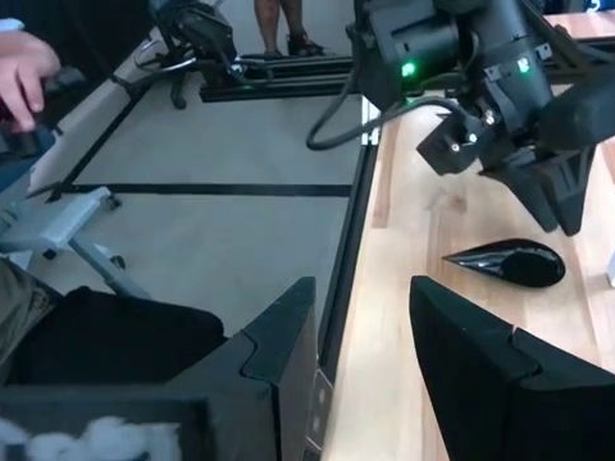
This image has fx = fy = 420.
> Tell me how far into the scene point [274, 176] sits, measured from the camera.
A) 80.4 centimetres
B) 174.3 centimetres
B
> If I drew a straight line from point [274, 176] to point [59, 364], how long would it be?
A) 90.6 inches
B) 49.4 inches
B
